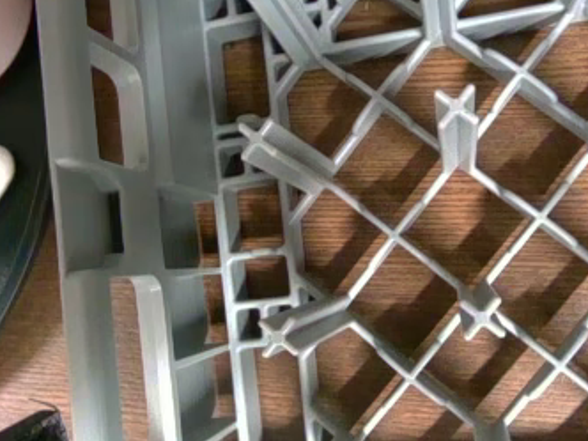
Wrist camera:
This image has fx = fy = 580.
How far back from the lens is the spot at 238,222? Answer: 25.2 cm
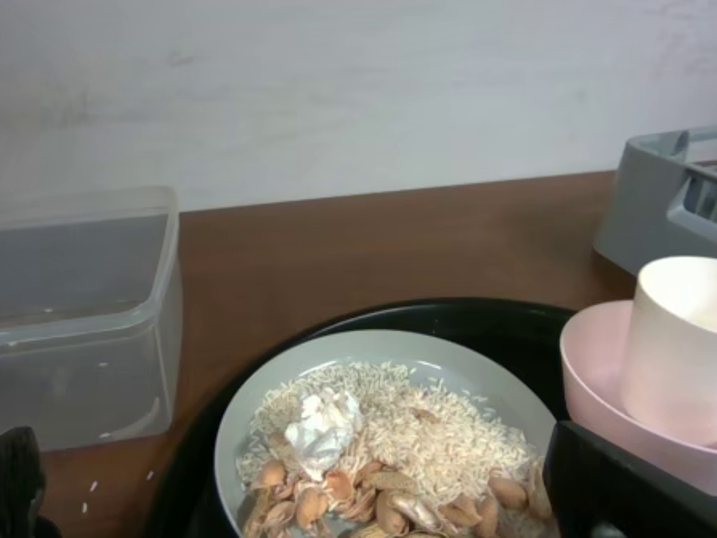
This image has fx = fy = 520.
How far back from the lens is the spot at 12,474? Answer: 7.9 cm
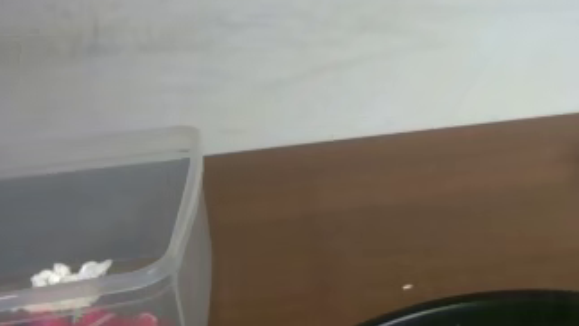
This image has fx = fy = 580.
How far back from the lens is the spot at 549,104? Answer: 62.0 cm
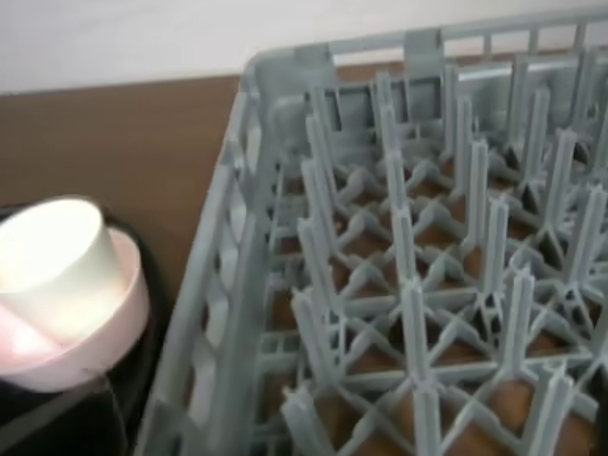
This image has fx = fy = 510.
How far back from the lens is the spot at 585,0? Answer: 52.0 cm
